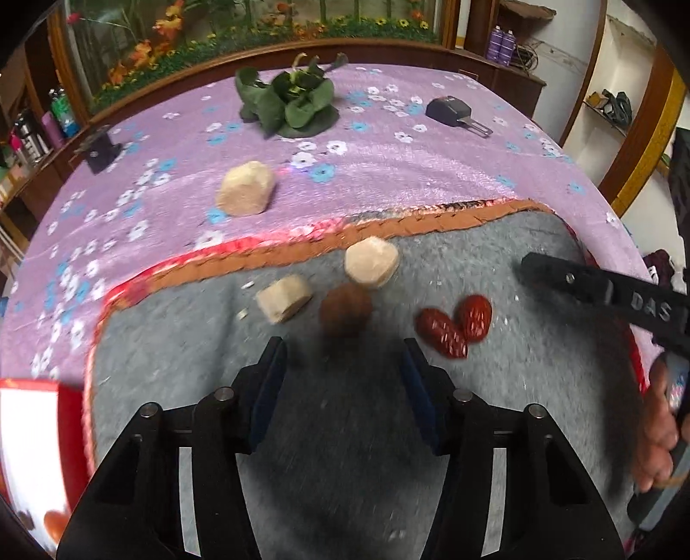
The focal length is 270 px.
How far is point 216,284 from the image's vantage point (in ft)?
0.474

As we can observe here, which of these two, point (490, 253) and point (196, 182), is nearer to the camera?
point (490, 253)

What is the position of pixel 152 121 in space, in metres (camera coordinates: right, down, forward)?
(-0.363, -0.307, 0.341)

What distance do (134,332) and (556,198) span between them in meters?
0.388

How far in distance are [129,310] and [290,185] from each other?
15.4 cm

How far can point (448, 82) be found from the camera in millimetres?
366

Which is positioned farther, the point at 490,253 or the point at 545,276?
the point at 490,253

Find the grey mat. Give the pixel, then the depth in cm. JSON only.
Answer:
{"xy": [496, 388], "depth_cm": 11.7}

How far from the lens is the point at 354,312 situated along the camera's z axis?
121mm

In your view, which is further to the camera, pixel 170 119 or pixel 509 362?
pixel 170 119

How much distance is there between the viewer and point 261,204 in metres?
0.181

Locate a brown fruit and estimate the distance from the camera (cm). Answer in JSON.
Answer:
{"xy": [345, 308], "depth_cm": 12.0}

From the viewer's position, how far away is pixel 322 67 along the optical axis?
385 mm

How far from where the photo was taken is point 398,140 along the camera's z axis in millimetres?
242

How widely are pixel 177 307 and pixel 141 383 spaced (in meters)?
0.053

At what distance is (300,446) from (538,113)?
5.966 ft

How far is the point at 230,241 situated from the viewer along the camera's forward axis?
0.161 m

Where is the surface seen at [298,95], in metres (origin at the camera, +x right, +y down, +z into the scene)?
(-0.048, -0.208, 0.242)

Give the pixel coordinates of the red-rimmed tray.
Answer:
[69, 396]

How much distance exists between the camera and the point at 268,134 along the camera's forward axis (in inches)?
9.97
